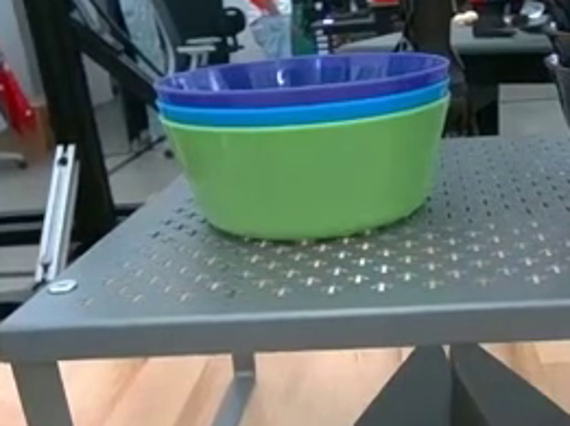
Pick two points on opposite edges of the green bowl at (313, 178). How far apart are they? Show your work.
Actual size ≈ 9.4 cm
Edge pixels: (191, 183), (435, 164)
Size in pixels = √((435 − 191)² + (183 − 164)²) = 245 px
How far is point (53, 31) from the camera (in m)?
0.702
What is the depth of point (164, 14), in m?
4.503
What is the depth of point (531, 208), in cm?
28.5
